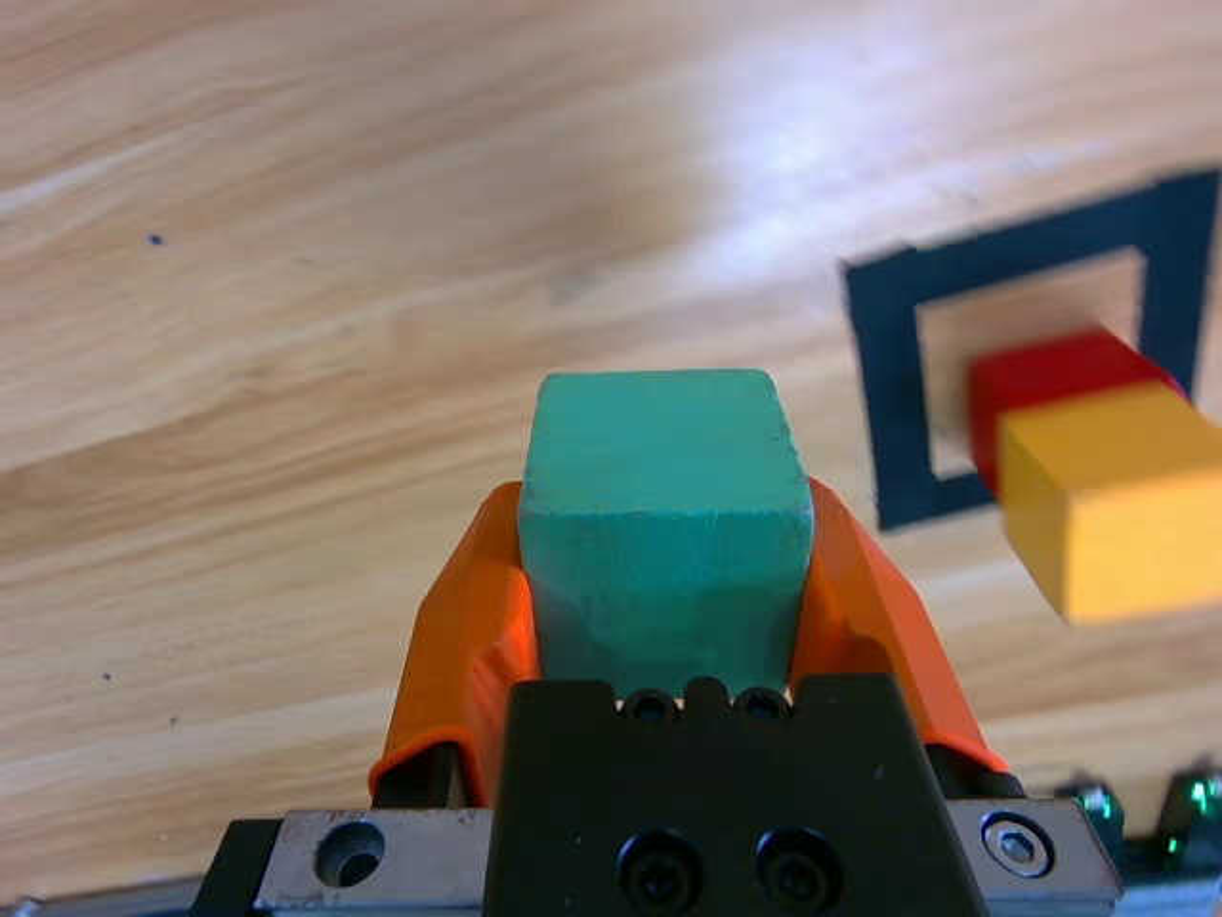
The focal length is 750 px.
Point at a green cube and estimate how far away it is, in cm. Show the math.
Position in the image: (659, 499)
Endpoints: (520, 537), (814, 528)
Span in pixels = √((814 - 520)² + (537 - 528)²) = 294 px
Real span ≈ 4.1 cm
Depth = focal length × real span / span in pixels = 750 × 4.1 / 294 = 10.5 cm
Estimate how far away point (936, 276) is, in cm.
21.8
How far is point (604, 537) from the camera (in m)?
0.11
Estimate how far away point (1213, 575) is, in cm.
17.4
